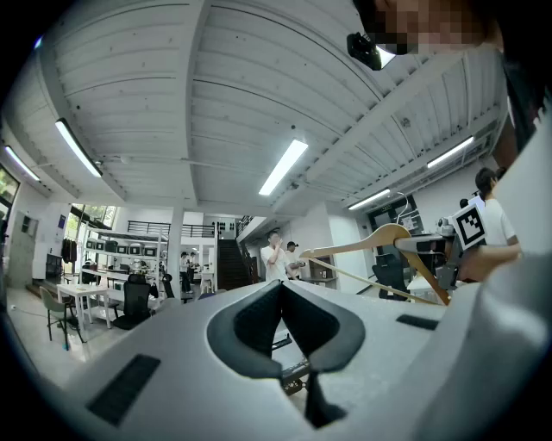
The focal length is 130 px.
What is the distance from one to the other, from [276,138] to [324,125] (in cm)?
64.7

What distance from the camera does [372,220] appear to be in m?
4.37

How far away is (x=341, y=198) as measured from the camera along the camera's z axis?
11.658ft

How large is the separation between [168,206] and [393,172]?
17.290ft

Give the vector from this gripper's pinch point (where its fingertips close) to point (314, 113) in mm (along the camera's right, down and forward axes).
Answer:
(422, -1276, 1120)

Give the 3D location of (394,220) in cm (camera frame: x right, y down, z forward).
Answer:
(411.7, 8.7, 364.1)

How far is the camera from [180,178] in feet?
6.65

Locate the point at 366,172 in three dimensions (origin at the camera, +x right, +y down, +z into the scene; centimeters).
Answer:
(194.4, -99.5, 240.0)

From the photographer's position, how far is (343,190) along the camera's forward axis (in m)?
3.13

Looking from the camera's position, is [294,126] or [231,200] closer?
[294,126]

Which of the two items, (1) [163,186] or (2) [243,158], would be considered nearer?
(2) [243,158]

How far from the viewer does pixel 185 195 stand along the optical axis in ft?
8.54

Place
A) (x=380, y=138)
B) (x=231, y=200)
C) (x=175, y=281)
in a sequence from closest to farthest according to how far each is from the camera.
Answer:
1. (x=380, y=138)
2. (x=175, y=281)
3. (x=231, y=200)

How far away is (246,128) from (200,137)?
60.6 centimetres

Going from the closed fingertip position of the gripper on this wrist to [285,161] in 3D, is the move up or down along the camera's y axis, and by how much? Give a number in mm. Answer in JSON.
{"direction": "up", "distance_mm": 744}

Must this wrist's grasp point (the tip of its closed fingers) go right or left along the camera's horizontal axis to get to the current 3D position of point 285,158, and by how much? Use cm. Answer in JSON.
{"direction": "right", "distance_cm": 9.4}

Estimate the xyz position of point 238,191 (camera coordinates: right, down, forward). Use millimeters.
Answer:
(-848, -591, 2749)

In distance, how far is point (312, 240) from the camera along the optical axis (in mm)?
3739

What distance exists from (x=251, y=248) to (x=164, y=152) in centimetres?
493.7

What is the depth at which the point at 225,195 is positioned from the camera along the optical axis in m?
2.82

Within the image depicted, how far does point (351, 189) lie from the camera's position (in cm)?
310.2

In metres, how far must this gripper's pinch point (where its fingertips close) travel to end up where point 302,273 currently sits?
4.38

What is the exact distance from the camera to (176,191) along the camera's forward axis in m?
2.38

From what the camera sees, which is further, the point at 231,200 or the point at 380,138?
the point at 231,200

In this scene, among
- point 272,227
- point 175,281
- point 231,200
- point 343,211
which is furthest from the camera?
point 272,227

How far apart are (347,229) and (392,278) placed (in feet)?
7.37

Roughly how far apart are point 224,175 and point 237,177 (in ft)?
0.77
